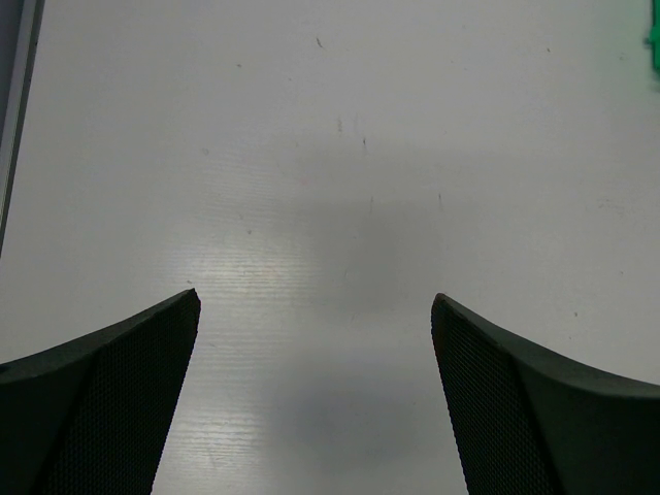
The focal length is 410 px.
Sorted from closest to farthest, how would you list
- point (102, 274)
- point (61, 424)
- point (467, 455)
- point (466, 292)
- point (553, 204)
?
point (61, 424)
point (467, 455)
point (102, 274)
point (466, 292)
point (553, 204)

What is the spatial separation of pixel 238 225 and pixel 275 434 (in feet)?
0.576

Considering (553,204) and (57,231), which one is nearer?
(57,231)

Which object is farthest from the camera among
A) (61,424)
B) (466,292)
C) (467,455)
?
(466,292)

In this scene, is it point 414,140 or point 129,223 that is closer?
point 129,223

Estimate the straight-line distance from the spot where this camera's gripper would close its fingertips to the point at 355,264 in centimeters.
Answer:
20.7

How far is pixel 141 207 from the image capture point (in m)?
0.344

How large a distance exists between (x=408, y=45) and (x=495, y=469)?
1.306 ft

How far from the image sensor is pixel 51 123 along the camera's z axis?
34.9cm

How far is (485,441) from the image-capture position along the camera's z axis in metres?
0.095

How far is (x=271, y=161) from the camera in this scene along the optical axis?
14.25 inches

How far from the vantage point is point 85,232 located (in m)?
0.336

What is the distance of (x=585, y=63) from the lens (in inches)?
16.26

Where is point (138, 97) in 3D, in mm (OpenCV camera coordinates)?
(-171, -137, 360)

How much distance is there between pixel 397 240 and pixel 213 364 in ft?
0.617

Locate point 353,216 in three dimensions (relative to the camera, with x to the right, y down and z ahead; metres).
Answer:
(0.022, -0.030, 0.361)

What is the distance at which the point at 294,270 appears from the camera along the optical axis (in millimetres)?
347

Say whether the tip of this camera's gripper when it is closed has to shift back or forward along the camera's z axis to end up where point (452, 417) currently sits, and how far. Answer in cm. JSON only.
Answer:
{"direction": "back", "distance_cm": 2.8}

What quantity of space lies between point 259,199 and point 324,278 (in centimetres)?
9.0

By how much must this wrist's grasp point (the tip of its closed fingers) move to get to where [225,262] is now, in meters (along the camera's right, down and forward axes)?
(-0.082, -0.007, 0.194)

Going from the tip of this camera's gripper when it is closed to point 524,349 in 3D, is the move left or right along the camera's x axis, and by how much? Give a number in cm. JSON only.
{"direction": "right", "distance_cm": 5.1}

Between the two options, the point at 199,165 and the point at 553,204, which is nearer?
the point at 199,165

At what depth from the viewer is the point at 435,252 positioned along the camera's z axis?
363 millimetres

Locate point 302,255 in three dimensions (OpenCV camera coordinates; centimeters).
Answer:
(-2.2, 0.4, 35.0)

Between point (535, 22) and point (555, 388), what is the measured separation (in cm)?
47.0

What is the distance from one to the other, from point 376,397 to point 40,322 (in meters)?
0.280

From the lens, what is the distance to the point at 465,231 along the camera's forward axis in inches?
14.52
